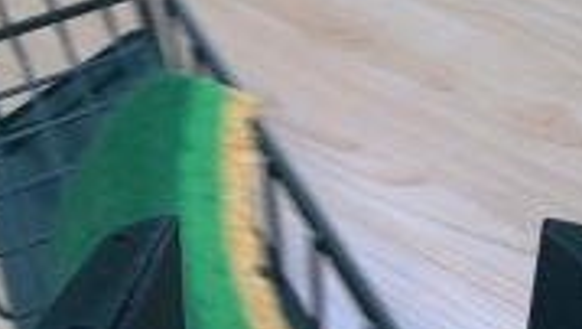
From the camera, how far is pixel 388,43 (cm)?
Around 36.7cm.

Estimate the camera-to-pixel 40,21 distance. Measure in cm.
I'd say 29.5cm.

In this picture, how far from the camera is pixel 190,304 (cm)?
It's 13.3cm away.

